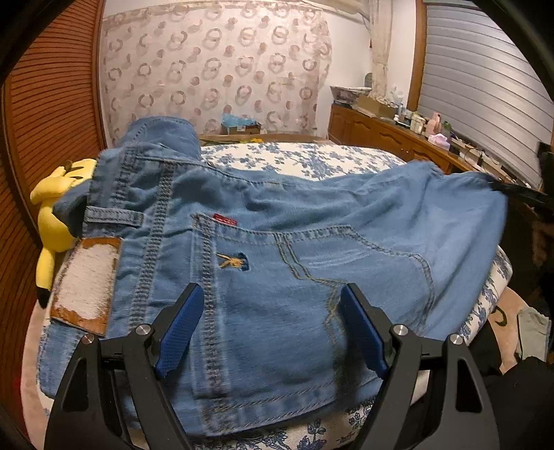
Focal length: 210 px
Between the point at (160, 391) and the point at (306, 253), the one lying at greater depth is the point at (306, 253).
Comparing the point at (236, 101) with the point at (239, 288), the object at greater depth is the point at (236, 101).
The camera's distance to the point at (423, 132) comes out to 124.7cm.
The vector from the point at (236, 101) to the point at (239, 288) has a length of 203.1cm.
